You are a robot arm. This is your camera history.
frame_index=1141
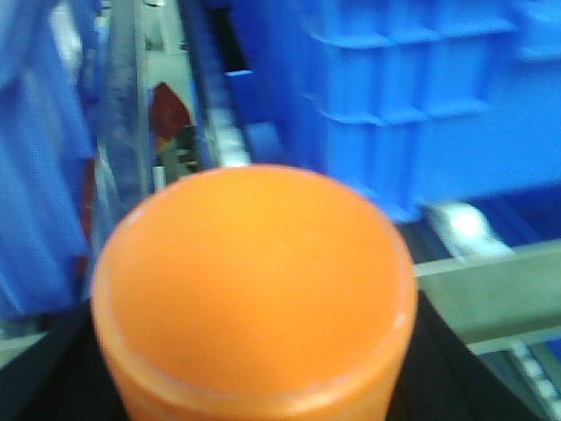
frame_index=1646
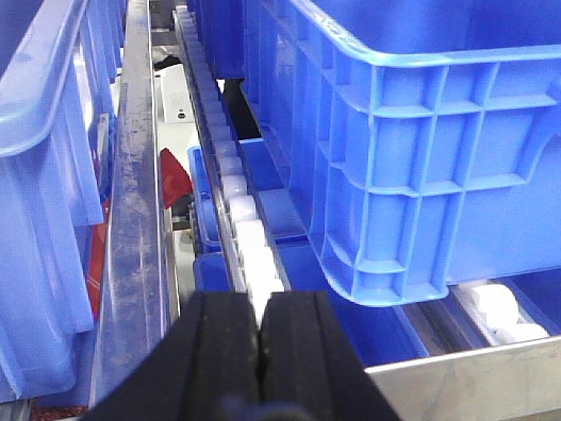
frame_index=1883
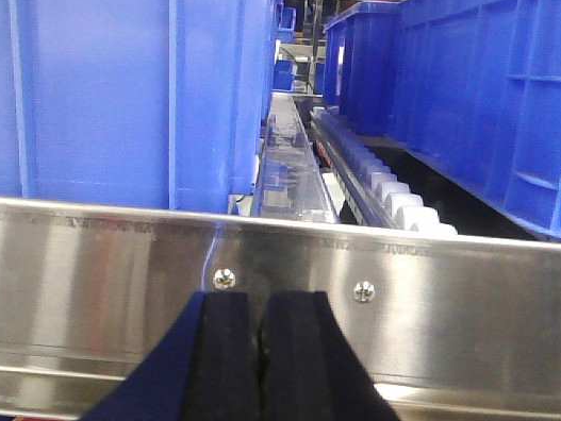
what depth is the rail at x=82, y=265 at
23.1 cm or so.
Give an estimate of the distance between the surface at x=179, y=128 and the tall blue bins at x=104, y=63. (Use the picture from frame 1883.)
Around 4.4 cm.
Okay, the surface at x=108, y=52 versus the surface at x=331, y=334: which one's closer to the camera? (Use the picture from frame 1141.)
That's the surface at x=331, y=334.
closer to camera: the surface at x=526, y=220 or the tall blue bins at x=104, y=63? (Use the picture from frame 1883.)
The tall blue bins at x=104, y=63, I think.
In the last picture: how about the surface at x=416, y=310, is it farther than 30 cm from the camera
no
